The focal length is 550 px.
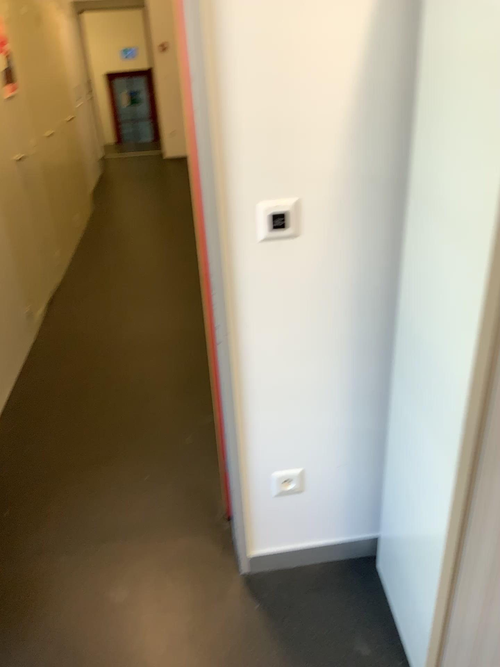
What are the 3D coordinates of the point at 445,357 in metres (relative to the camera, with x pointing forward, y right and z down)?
(1.06, 0.38, 0.06)

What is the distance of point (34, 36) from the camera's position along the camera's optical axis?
3969 millimetres

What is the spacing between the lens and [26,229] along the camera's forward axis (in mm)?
3369

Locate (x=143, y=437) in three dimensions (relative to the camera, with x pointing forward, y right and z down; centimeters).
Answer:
(243, -46, 49)

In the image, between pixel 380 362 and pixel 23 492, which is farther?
pixel 23 492

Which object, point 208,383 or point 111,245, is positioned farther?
point 111,245

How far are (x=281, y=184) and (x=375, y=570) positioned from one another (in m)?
1.24

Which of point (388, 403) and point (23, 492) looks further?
point (23, 492)

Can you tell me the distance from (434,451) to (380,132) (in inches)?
27.6

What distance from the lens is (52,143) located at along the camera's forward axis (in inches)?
170

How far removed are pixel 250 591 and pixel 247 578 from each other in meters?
0.05

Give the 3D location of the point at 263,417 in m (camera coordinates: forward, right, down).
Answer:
(1.53, 0.04, 0.25)

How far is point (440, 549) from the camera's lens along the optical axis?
3.96ft

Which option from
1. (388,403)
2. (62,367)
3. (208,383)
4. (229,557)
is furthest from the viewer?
(62,367)

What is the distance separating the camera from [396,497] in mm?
1481

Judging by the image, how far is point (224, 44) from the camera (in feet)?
3.62

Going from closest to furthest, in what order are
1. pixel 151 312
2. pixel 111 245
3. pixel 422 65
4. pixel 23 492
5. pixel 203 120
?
pixel 422 65 → pixel 203 120 → pixel 23 492 → pixel 151 312 → pixel 111 245

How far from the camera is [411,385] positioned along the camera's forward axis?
50.7 inches

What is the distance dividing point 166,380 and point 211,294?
59.8 inches

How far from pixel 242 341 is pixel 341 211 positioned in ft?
1.33

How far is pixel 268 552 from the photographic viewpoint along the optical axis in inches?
69.6

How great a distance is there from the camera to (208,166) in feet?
3.98

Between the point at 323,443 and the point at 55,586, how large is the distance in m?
0.98
